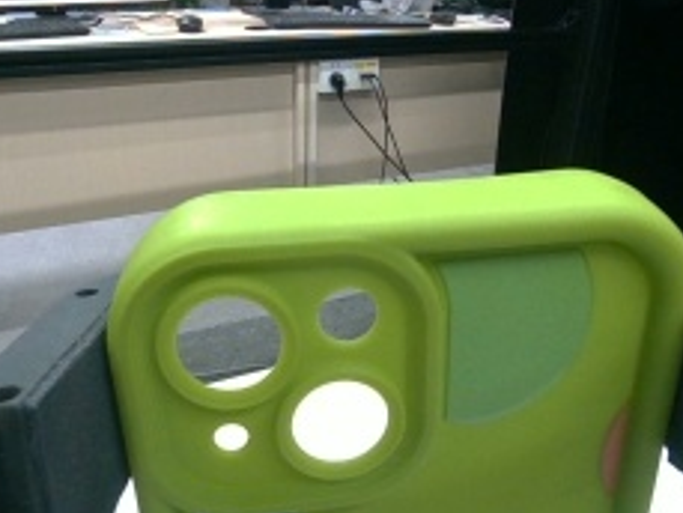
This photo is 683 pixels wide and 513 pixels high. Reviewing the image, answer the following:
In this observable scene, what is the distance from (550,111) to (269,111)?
2.273 feet

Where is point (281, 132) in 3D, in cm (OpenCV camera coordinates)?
(-15.7, -32.7, 171.6)

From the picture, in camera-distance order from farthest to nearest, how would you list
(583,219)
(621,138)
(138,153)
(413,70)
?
(413,70)
(138,153)
(621,138)
(583,219)

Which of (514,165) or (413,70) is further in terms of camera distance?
(413,70)

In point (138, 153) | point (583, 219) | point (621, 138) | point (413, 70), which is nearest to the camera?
point (583, 219)

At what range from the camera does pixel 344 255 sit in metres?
0.076

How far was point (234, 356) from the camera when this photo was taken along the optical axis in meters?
1.652

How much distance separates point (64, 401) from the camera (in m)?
0.070

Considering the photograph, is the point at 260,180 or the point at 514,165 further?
the point at 260,180

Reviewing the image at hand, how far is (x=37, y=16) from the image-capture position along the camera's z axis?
5.521 feet

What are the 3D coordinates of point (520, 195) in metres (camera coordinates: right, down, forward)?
(0.023, -0.008, 0.082)

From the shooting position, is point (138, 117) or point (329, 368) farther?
point (138, 117)

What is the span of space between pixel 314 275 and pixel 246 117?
5.374ft

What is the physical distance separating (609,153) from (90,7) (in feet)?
4.523

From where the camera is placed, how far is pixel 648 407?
0.287 ft

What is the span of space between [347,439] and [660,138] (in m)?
1.442

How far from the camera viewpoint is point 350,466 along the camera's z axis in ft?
0.276

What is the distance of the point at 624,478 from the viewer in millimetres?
91

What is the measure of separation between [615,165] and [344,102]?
68.8cm

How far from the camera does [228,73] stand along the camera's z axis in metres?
1.585

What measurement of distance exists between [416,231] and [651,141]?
1.454 m

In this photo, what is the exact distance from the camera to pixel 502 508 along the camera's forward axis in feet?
0.298

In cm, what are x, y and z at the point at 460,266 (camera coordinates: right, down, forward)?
(1.4, 0.1, 7.8)
